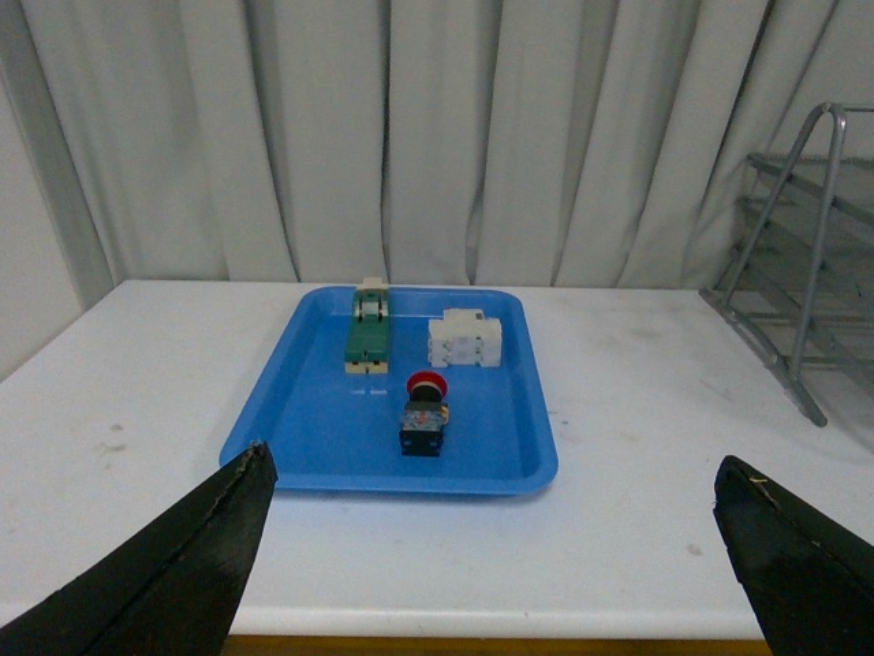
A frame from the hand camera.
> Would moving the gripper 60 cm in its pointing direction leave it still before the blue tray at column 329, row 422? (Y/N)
N.
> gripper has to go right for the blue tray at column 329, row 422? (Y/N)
N.
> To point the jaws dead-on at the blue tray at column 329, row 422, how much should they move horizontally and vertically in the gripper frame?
Left 10.7 cm / down 25.4 cm.
